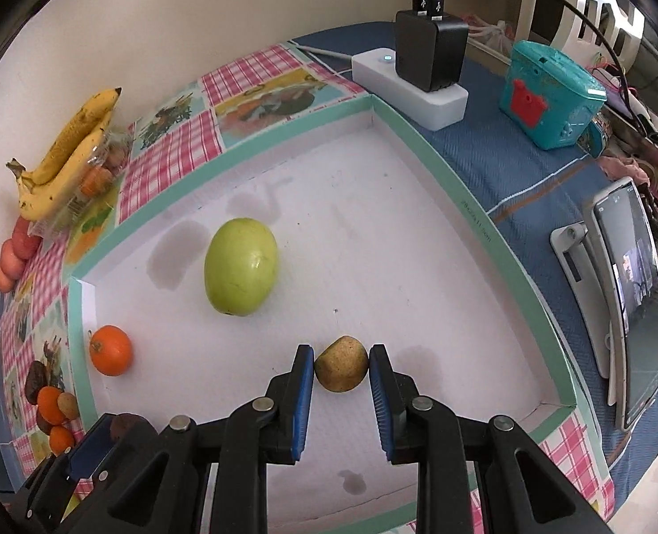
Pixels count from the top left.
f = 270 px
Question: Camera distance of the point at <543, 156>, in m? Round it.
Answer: 0.16m or so.

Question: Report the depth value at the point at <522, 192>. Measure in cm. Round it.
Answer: Roughly 15cm.

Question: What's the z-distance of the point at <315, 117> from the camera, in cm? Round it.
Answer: The point at <315, 117> sits about 16cm away.

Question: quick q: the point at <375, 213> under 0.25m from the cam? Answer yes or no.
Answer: Yes.

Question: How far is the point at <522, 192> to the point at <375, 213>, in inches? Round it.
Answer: Roughly 4in in a straight line.

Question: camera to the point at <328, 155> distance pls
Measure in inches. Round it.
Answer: 7in.

